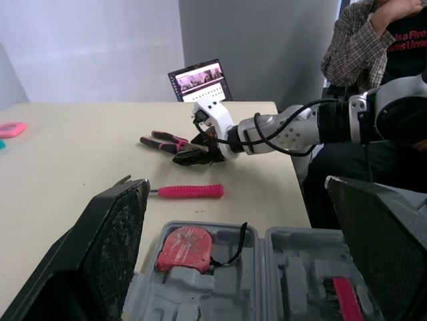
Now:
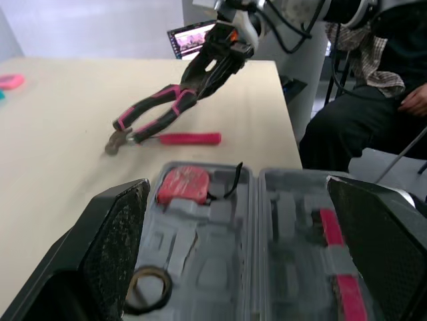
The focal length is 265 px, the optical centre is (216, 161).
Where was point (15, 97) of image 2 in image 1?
[15, 146]
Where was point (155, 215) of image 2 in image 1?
[155, 286]
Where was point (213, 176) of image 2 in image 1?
[216, 237]
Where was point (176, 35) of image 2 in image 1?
[177, 76]
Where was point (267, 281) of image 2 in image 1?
out of view
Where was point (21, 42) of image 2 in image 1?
[26, 88]
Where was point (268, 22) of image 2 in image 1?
moved
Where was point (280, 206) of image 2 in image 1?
[289, 274]
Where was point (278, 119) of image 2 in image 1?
[281, 167]
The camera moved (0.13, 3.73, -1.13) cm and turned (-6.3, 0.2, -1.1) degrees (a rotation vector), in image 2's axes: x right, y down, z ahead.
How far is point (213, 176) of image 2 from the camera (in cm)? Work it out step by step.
In image 1: (216, 237)
Lens distortion: small
With the camera's turn undone = (216, 237) rotated by (6.3, -0.2, 1.1) degrees = (214, 206)
Parallax in y = 206 - 176 = 30 px
Pixels from centre = 206 - 161 = 45 px
Depth = (focal length × move down - pixels from centre × move ahead) / parallax = (265 × 3.73 - 45 × (-1.13)) / 30 = (988.45 - (-50.85)) / 30 = 1039.3 / 30 = 34.6 cm
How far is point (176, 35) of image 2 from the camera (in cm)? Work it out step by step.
In image 1: (177, 76)
Lens distortion: small
With the camera's turn undone = (177, 76) rotated by (6.3, -0.2, 1.1) degrees = (176, 42)
Parallax in y = 42 - 35 = 7 px, too small to triangulate
Estimated depth ≈ 91.9 cm
